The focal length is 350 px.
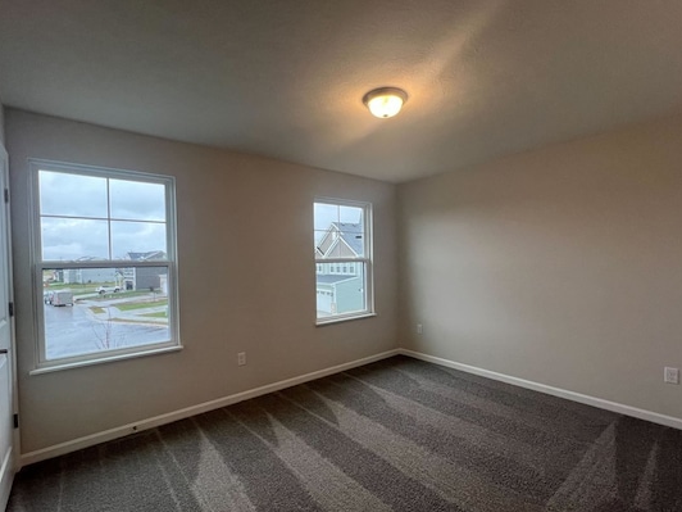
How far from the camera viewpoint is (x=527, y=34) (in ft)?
5.42

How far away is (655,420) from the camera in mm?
2699

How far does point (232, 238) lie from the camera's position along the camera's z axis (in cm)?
324

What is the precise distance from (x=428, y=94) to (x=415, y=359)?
10.6ft

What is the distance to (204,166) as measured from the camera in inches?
121

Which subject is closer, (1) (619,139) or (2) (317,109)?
(2) (317,109)

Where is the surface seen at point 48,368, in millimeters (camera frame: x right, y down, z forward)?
(-2010, 778, 2362)

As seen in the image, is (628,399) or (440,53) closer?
(440,53)

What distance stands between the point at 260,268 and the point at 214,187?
0.86 meters

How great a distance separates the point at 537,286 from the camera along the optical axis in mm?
3392

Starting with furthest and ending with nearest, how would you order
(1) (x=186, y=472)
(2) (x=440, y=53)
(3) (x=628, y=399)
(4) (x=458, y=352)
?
(4) (x=458, y=352) > (3) (x=628, y=399) > (1) (x=186, y=472) > (2) (x=440, y=53)

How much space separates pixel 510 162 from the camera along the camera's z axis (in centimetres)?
356

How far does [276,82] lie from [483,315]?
3.11 m

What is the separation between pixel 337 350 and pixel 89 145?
301 cm

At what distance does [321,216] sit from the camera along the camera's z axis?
4.04 m

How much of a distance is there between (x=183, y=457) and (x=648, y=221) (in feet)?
12.7

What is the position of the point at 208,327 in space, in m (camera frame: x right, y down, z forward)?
(-1.18, 0.65, 3.08)

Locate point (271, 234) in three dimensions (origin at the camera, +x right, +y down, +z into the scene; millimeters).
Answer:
(-703, -213, 3505)

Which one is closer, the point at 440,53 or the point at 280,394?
the point at 440,53

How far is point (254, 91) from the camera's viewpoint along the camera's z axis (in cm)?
215

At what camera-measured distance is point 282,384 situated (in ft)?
11.6

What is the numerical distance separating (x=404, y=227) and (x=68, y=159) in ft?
11.6

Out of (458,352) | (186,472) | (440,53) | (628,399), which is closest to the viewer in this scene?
(440,53)
